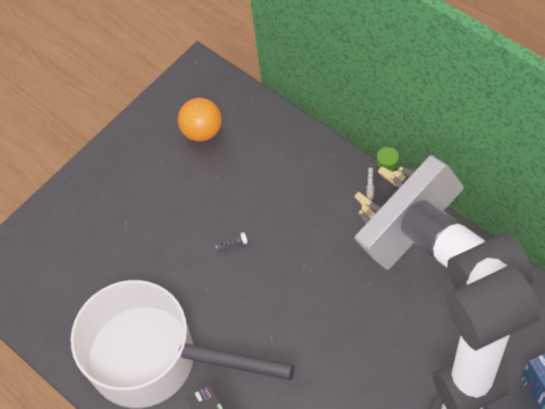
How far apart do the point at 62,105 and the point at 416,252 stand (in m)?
1.513

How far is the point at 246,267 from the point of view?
5.043ft

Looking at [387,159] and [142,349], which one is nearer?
[387,159]

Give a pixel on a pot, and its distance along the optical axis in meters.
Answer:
(146, 345), 1.481 meters

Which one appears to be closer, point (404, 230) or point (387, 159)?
point (404, 230)

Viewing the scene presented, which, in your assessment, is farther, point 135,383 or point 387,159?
point 135,383

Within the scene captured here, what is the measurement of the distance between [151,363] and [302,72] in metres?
0.731

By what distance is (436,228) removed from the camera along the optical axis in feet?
3.776

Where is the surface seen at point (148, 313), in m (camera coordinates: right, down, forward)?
(-0.196, 0.173, 1.506)

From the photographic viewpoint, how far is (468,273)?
1075mm

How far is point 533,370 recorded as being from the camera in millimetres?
1348

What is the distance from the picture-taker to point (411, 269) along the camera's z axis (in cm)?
151.5

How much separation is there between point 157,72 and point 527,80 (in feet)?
4.993

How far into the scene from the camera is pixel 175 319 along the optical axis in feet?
4.917

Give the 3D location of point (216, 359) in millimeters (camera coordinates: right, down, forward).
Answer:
(-79, 220, 1357)

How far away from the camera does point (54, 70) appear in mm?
2802

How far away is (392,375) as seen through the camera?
1434 millimetres

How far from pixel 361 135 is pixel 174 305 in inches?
26.50
